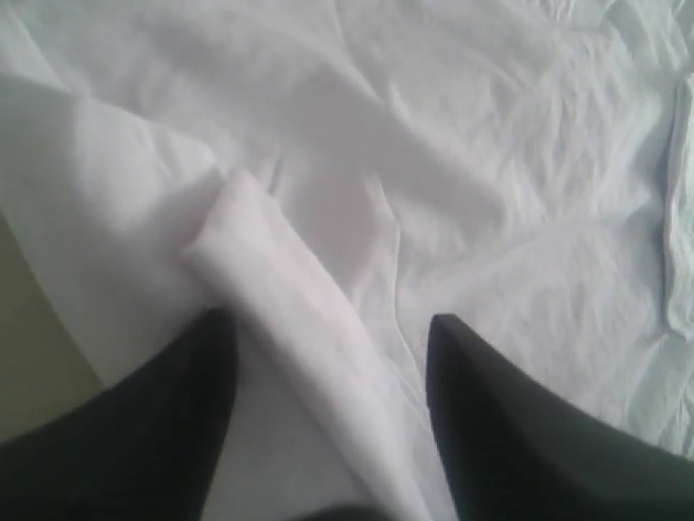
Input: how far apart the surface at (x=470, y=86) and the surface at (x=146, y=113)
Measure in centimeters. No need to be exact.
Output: 11
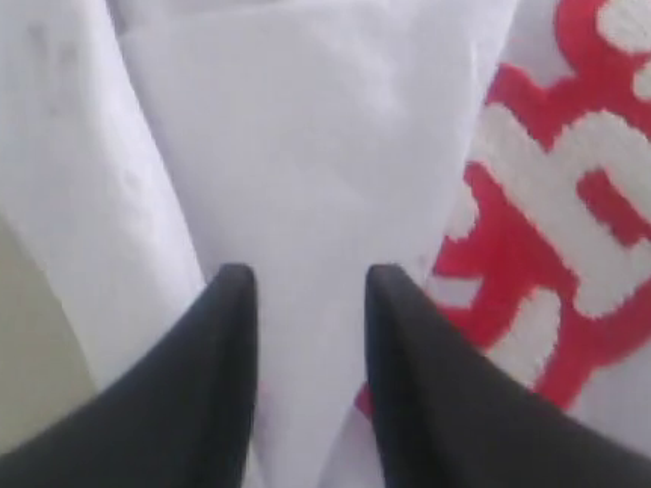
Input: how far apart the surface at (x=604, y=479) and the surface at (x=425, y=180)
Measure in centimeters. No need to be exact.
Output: 15
